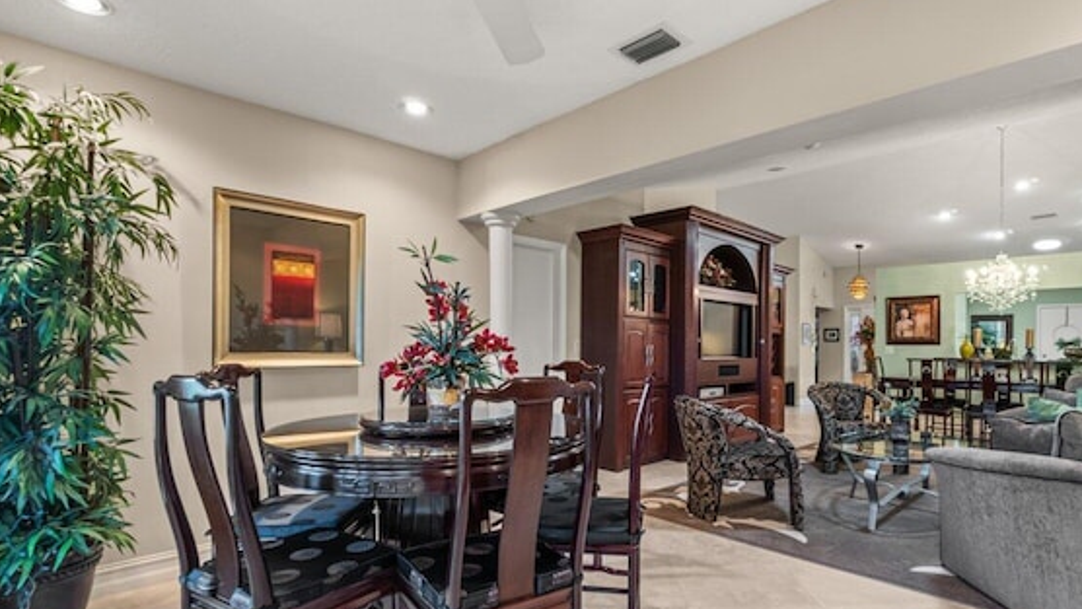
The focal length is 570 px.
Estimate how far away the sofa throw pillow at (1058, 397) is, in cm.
483.6
